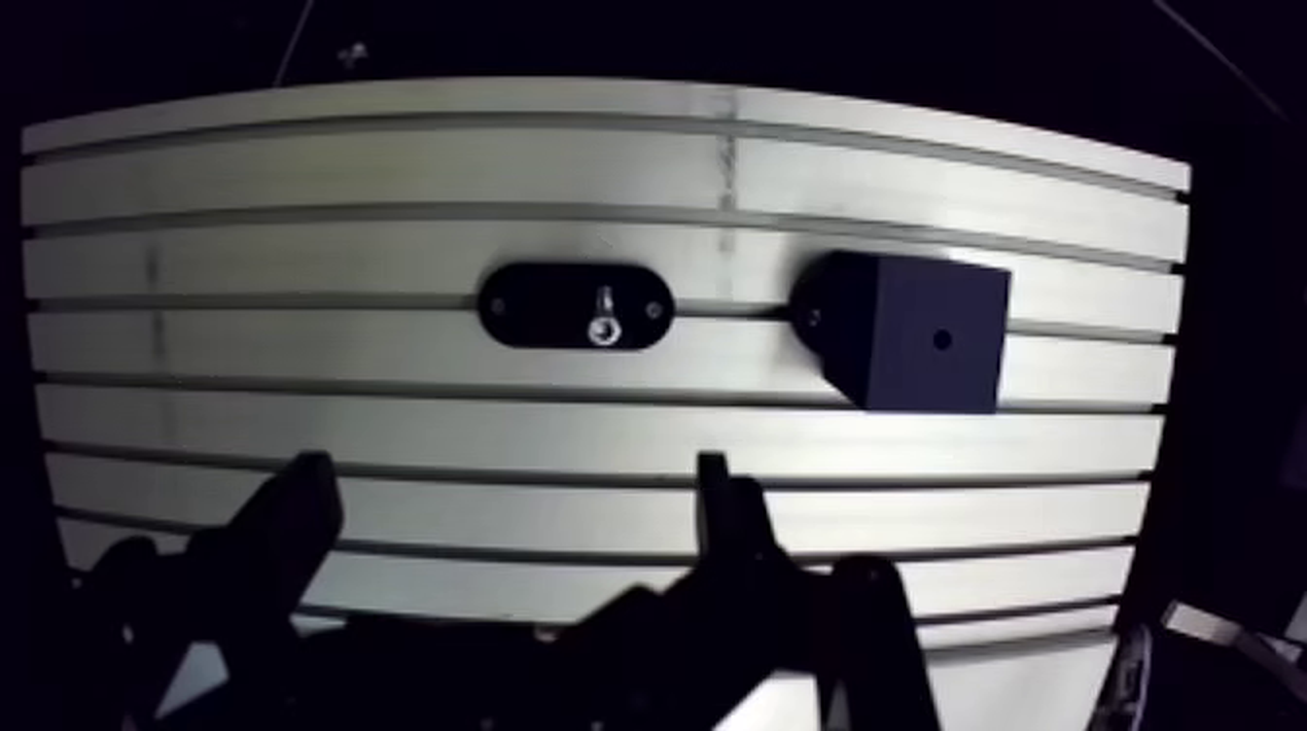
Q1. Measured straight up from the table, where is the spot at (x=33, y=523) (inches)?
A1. 0.8

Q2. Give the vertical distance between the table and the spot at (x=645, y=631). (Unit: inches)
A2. 12.3

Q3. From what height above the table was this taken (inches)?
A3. 15.8

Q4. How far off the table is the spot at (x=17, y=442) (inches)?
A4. 0.8

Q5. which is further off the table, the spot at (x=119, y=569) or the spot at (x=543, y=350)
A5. spot at (x=119, y=569)

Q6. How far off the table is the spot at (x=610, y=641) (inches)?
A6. 12.4

